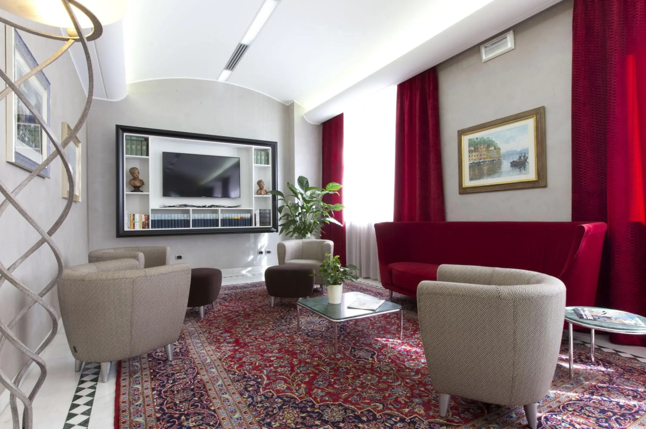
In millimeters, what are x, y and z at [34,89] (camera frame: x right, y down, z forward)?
(-1988, -860, 2463)

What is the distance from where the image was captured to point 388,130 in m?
5.18

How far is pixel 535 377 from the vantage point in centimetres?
156

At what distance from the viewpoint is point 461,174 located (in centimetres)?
411

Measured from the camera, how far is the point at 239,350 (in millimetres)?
2641

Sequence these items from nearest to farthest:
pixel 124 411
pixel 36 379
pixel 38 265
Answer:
pixel 124 411 < pixel 36 379 < pixel 38 265

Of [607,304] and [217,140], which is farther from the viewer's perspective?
[217,140]

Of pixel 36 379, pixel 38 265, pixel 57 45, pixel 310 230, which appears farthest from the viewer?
pixel 310 230

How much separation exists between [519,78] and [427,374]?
296 cm

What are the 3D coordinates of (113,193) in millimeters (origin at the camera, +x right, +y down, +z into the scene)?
(-3137, -321, 5355)

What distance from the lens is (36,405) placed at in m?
1.89

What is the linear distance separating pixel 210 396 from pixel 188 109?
4997 mm

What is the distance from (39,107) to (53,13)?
1.79 metres

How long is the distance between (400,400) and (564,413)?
79 centimetres

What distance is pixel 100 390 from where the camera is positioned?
2049 mm

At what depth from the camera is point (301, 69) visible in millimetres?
5363

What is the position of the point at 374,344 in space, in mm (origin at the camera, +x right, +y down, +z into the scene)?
(394, 993, 2744)

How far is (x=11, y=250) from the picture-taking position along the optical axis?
203 centimetres

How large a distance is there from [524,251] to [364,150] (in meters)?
3.11

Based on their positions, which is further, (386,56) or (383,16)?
(386,56)

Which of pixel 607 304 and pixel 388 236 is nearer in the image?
pixel 607 304

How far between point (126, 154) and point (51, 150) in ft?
7.58

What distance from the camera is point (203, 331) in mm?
3092
